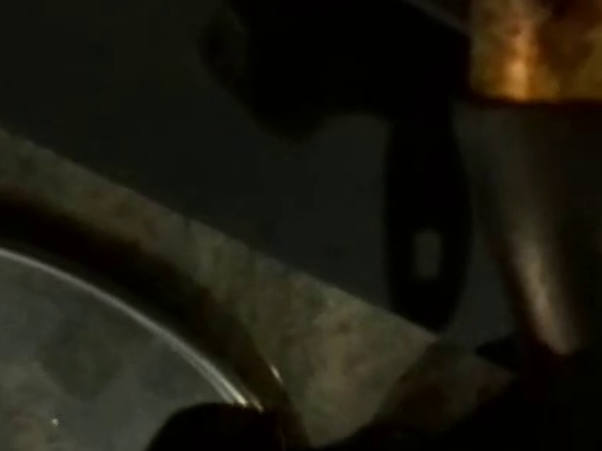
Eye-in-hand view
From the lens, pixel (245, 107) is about 23.1 centimeters away.
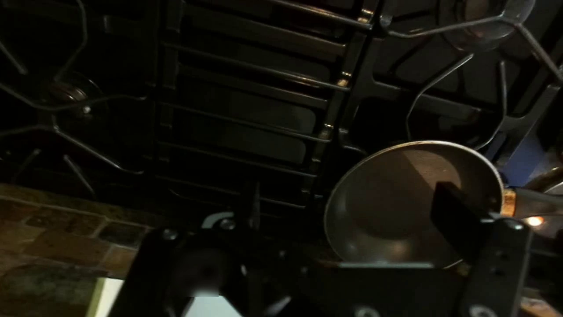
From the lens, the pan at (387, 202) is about 42.0 centimeters away.
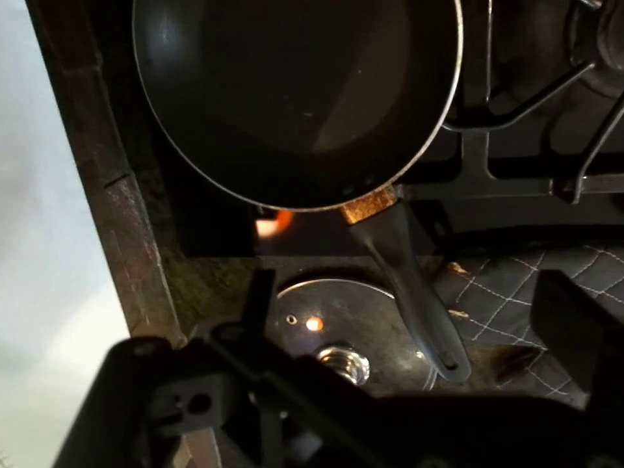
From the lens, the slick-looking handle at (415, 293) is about 32.5 centimeters away.
